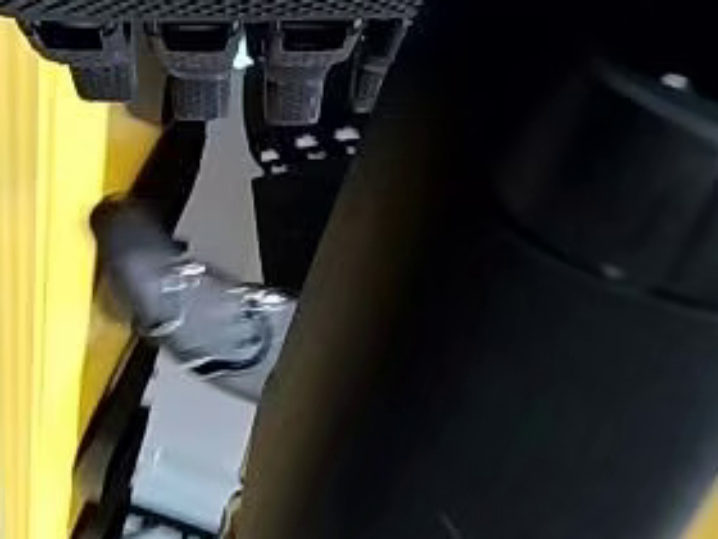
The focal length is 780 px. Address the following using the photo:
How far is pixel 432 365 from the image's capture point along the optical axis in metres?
0.063

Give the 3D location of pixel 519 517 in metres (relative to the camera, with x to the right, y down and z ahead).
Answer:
(0.013, 0.020, 0.068)

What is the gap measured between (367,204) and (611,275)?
0.020 meters

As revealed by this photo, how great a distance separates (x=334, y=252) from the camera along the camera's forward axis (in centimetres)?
7.0

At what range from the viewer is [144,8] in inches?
3.40

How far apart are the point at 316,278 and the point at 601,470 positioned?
28 millimetres

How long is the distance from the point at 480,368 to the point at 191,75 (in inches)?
3.51

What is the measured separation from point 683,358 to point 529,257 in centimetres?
1.3

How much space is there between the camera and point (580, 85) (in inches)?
2.02

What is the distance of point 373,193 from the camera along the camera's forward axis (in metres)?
0.065

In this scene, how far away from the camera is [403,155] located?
0.201 feet

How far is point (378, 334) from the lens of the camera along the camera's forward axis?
0.214 ft

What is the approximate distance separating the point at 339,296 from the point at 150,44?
3.22 inches

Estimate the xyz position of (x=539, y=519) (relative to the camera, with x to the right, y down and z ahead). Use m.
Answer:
(0.014, 0.020, 0.068)

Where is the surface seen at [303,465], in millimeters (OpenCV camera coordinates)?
(-5, 18, 75)

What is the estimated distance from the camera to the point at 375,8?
9.3cm

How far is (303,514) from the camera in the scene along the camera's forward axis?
0.077 meters
